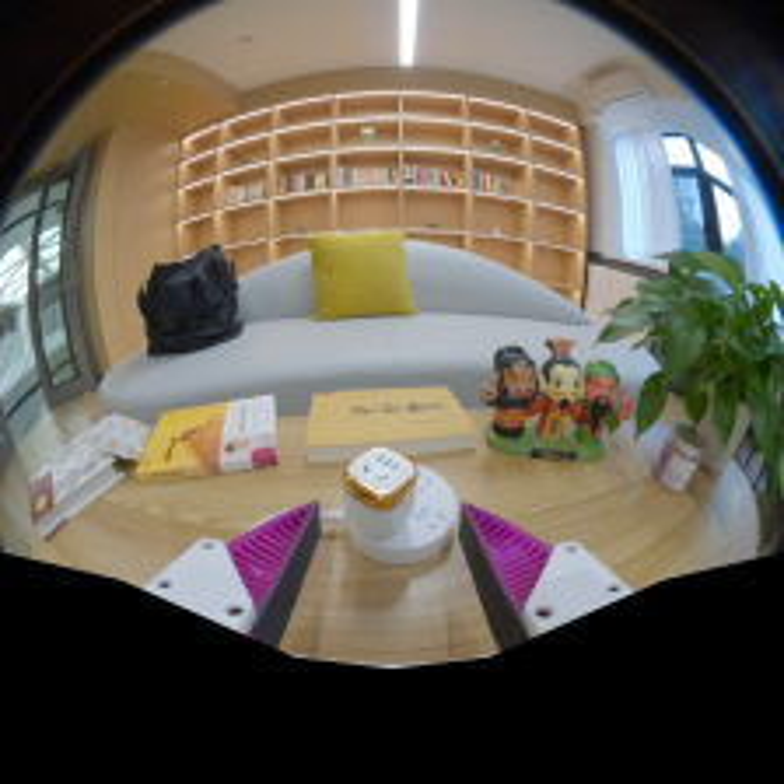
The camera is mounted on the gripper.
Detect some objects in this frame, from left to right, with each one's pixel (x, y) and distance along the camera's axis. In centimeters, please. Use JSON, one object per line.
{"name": "black leather bag", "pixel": [187, 306], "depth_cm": 76.2}
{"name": "yellow hardcover book", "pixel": [225, 435], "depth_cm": 35.0}
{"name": "yellow pillow", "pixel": [355, 274], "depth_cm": 110.2}
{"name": "yellow hardcover book", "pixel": [407, 421], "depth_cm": 37.8}
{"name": "round white power strip", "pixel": [425, 530], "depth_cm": 22.7}
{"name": "light gray sofa", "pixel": [470, 306], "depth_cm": 122.3}
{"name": "wooden bookshelf", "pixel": [502, 183], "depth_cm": 214.7}
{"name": "colorful figurine", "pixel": [512, 390], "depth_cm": 33.0}
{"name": "colorful figurine", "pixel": [561, 383], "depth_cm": 32.0}
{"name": "colorful figurine", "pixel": [603, 407], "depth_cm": 31.1}

